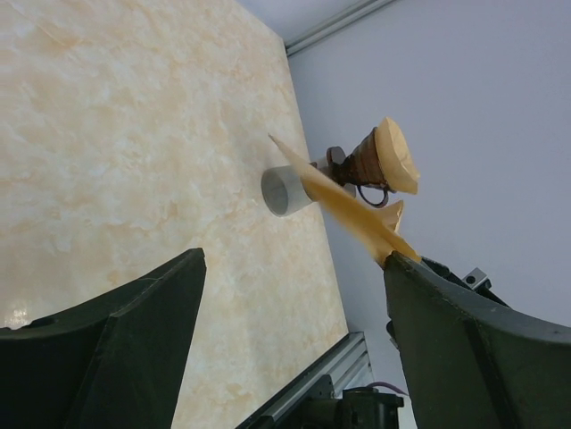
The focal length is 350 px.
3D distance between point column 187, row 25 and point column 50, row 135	12 inches
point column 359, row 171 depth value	21 inches
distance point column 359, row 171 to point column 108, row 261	14 inches
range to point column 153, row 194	16 inches
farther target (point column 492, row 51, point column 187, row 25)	point column 492, row 51
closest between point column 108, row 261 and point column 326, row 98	point column 108, row 261
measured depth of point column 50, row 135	13 inches
